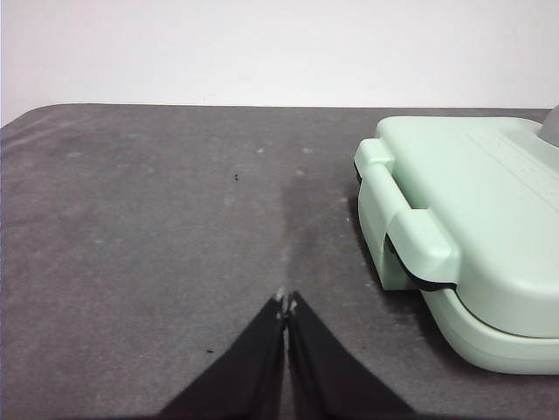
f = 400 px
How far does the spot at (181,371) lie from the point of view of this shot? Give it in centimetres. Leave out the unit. 24.3
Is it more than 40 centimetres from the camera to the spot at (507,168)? No.
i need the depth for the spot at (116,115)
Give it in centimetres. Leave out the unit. 63.9
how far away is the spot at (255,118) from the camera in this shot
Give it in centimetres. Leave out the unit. 64.7
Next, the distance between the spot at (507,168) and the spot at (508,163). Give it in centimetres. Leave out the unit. 1.2
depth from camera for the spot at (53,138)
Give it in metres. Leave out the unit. 0.549
